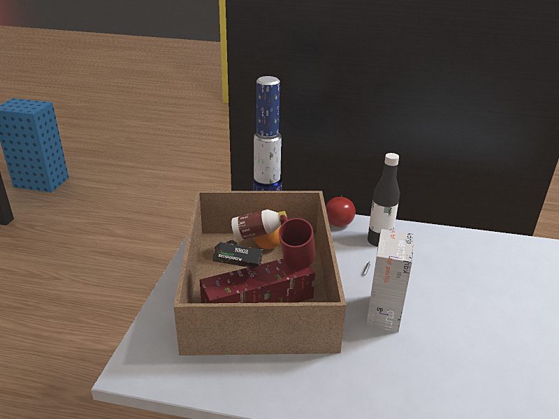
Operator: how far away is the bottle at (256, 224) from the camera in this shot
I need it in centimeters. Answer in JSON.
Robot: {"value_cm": 115.6}
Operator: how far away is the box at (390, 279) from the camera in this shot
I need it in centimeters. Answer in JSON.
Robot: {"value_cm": 96.8}
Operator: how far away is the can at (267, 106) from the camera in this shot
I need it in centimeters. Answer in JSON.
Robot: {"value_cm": 119.4}
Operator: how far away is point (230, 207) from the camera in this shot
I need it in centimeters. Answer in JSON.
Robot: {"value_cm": 125.9}
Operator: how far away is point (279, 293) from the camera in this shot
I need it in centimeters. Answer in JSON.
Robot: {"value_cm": 105.4}
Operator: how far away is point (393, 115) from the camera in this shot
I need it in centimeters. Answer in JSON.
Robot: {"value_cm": 147.6}
